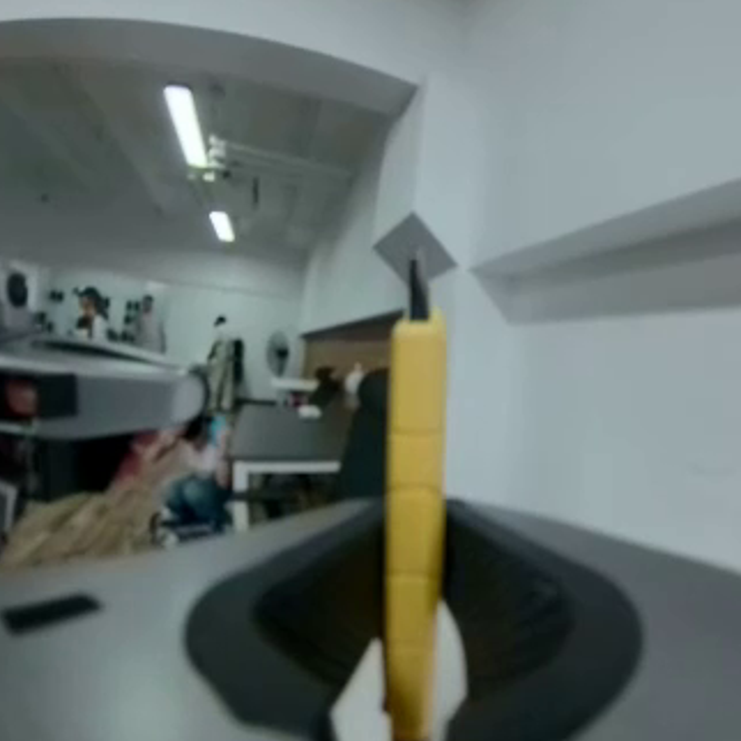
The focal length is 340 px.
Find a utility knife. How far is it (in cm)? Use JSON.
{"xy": [415, 447], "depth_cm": 9.9}
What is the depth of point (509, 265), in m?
0.92
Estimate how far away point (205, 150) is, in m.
2.73
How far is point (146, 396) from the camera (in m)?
0.12
